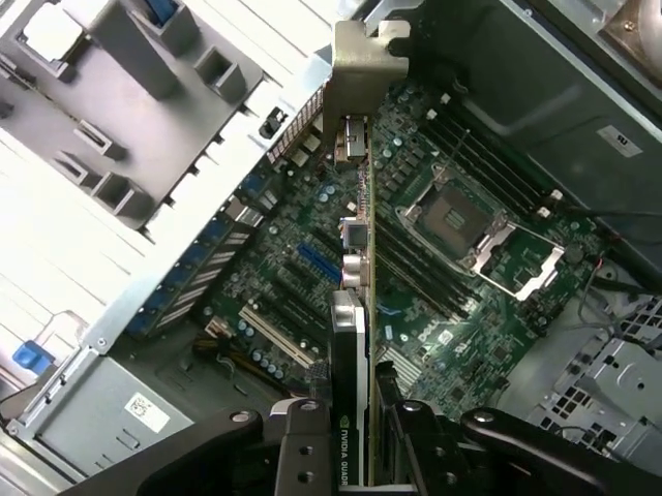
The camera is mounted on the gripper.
Physically, the processor chip at 449,217 is about 6.7 cm in length.
For the processor chip at 449,217, the width is 4.7 cm.
In the real scene, the motherboard at 481,262 and the processor chip at 449,217 are separated by 5.4 cm, point to point.
